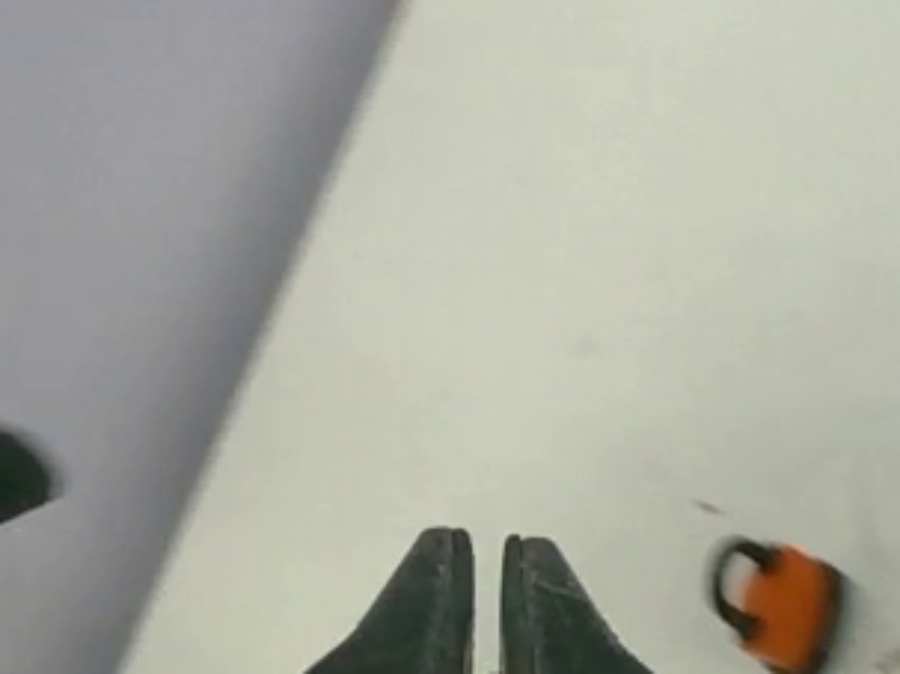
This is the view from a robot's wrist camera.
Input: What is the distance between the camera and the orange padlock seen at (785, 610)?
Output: Maybe 47.2cm.
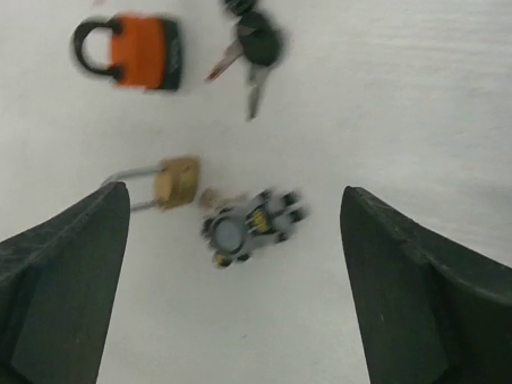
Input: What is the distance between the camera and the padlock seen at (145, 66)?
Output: Maybe 28.4cm.
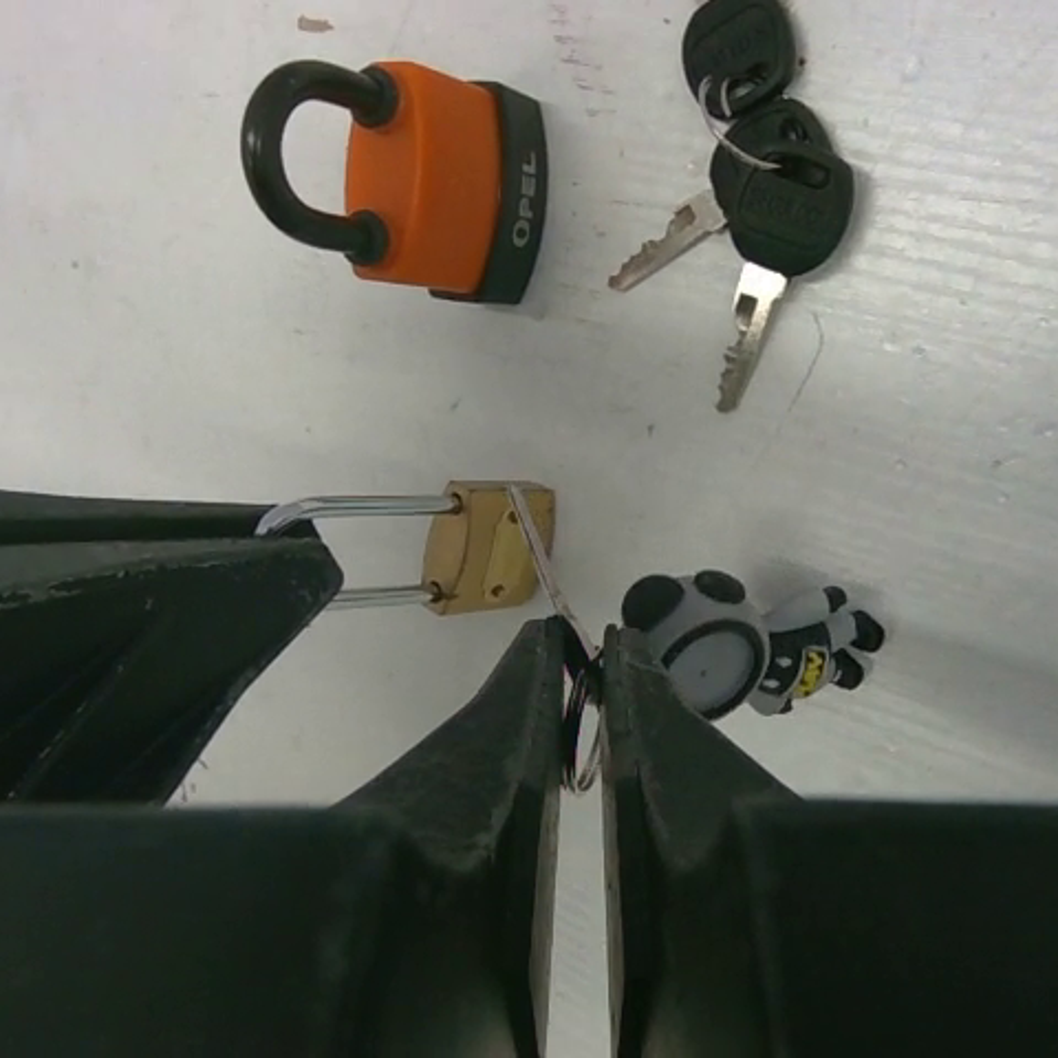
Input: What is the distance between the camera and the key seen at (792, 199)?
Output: Maybe 17.7cm.
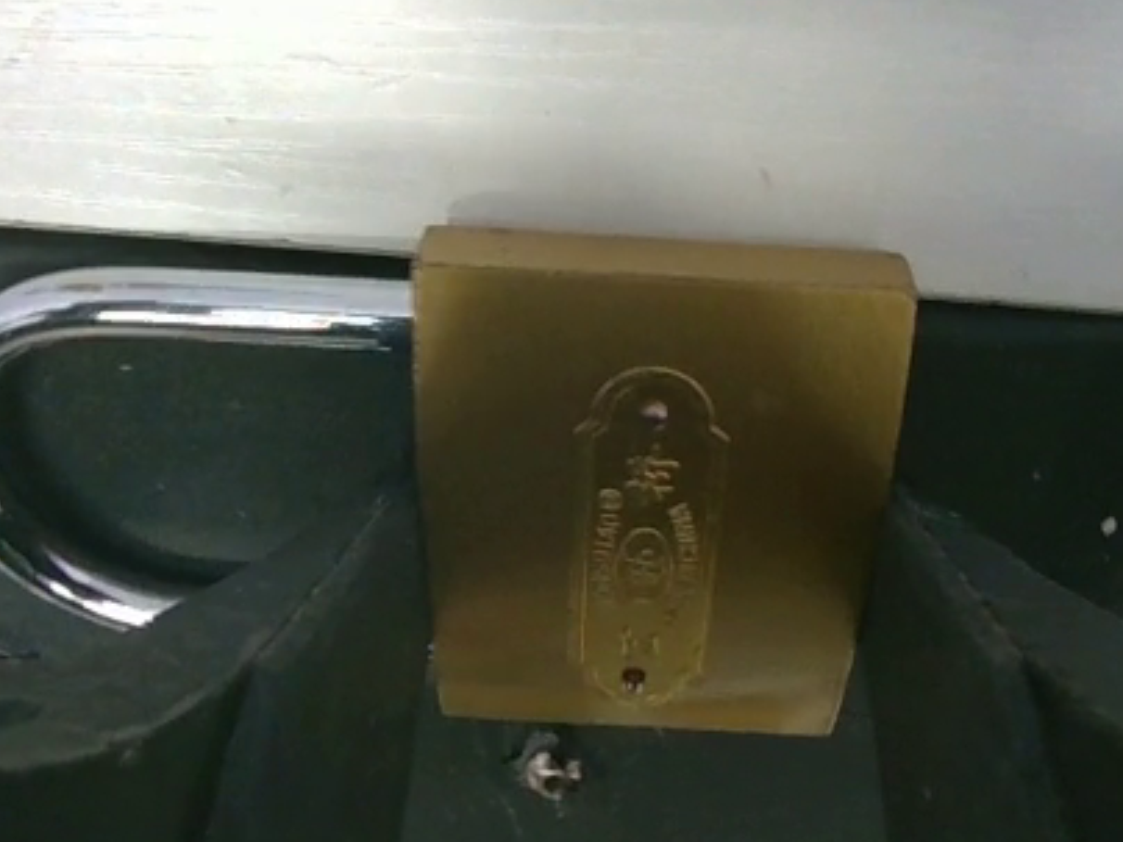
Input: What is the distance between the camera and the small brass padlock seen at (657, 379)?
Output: Maybe 12.5cm.
